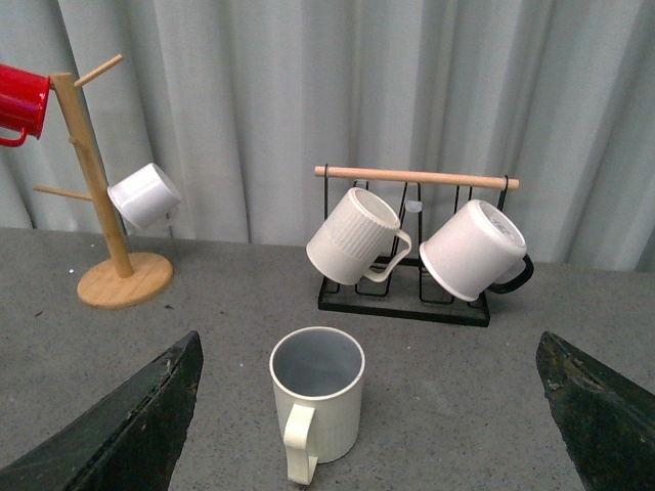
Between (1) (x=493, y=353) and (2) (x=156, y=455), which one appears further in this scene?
(1) (x=493, y=353)

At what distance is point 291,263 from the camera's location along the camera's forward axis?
0.65 metres

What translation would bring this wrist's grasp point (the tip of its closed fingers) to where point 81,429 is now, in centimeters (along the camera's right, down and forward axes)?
(-4.8, 0.7, -3.4)

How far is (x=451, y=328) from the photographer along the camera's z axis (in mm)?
520

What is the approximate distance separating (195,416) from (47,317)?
284 millimetres

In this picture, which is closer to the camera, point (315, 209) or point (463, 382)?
point (463, 382)

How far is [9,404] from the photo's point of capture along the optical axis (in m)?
0.42

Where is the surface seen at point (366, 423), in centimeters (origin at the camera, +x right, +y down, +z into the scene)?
(3.9, 17.3, 40.4)

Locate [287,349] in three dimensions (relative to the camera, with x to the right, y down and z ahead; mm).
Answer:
(-36, 87, 360)

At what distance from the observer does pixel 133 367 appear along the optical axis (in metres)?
0.46

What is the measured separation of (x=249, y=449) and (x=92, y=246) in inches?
19.61

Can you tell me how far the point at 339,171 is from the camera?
52.4 cm

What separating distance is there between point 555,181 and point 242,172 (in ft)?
1.58

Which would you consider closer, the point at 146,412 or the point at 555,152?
the point at 146,412

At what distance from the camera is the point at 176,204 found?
0.56 meters

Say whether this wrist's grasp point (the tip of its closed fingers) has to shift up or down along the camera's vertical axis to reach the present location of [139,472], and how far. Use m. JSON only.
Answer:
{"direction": "down", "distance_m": 0.017}

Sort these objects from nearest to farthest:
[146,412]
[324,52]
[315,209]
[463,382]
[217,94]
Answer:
1. [146,412]
2. [463,382]
3. [324,52]
4. [217,94]
5. [315,209]

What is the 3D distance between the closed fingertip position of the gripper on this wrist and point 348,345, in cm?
26.9

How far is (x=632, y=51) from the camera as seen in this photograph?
0.50m

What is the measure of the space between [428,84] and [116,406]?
57.5cm

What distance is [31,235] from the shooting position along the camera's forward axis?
28.72 inches

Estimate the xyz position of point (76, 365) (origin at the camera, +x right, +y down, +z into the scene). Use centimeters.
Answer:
(-29.1, 13.3, 46.7)

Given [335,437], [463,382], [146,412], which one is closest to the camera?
[146,412]

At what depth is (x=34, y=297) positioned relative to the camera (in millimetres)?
576

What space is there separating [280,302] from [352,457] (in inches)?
9.60

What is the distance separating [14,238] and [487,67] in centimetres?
82.2

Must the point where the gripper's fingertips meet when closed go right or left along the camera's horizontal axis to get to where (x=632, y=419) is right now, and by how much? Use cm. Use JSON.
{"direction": "right", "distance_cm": 4.6}
